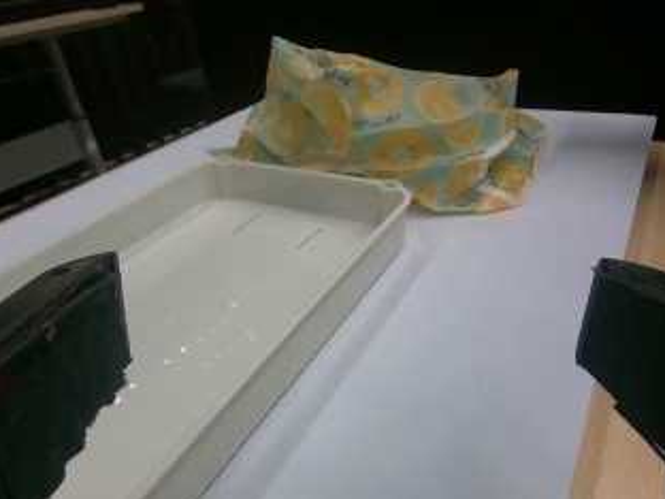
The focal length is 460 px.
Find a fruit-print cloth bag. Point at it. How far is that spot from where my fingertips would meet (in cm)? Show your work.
Where the fingertips would meet: pixel (348, 286), depth ≈ 11.4 cm
Fruit-print cloth bag: pixel (354, 116), depth ≈ 35.0 cm
Ahead = object depth − fingertip depth = 35.0 − 11.4 = 23.6 cm
Right of the fingertips ≈ 2.5 cm
Down from the fingertips ≈ -11.4 cm
Distance = √(ahead² + right² + down²) = √(23.6² + 2.5² + (-11.4)²) = 26.3 cm
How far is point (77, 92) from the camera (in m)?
1.85
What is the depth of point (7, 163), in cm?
169.7
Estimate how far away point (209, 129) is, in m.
0.63
